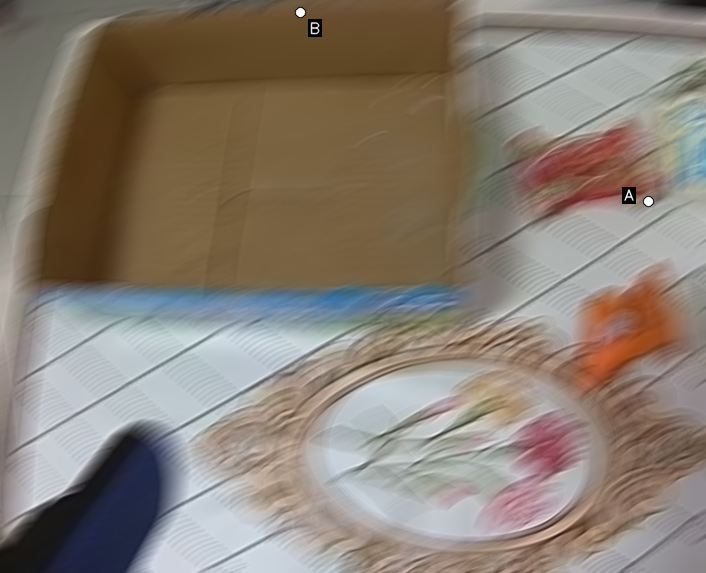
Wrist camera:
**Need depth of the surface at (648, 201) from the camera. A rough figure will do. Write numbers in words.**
Five hundred thirty-four millimetres.

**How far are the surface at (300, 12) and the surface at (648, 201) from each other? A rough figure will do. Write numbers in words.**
Three hundred forty-nine millimetres.

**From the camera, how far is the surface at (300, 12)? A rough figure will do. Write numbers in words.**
Five hundred twenty millimetres.

